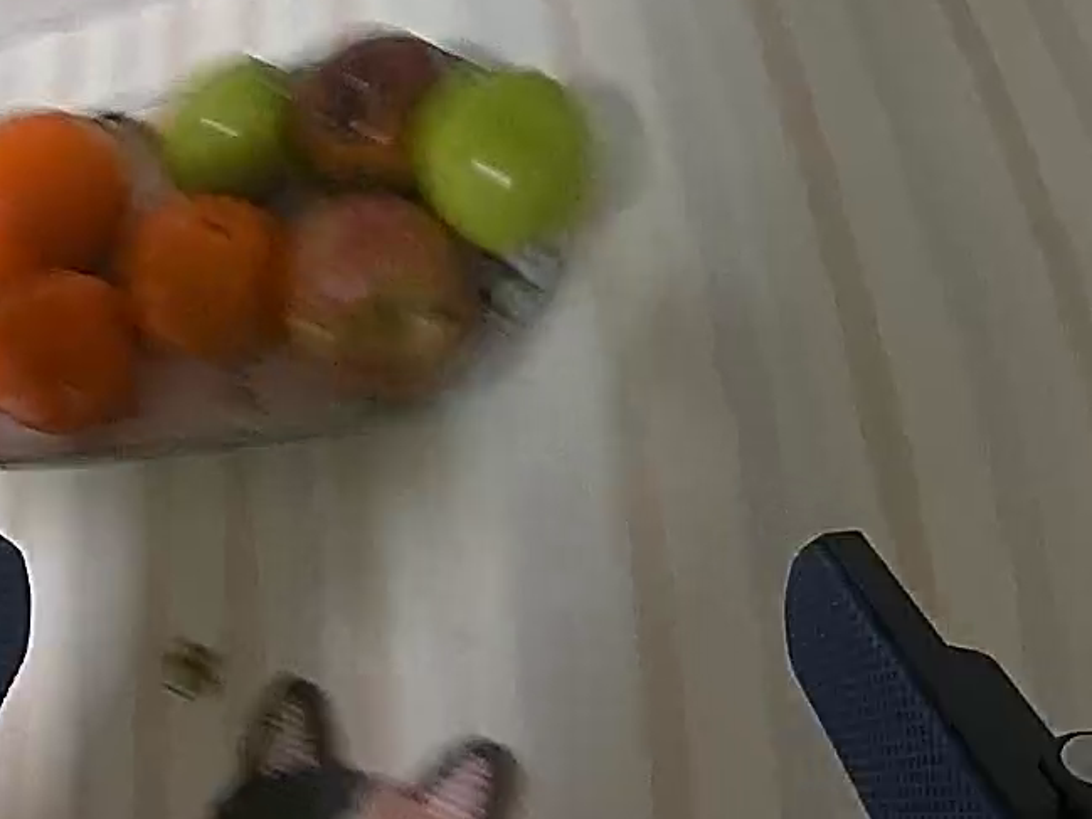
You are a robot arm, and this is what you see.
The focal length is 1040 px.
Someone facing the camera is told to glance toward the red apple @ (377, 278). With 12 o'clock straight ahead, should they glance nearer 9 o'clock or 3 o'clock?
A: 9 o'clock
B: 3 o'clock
B
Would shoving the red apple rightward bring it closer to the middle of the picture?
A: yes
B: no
A
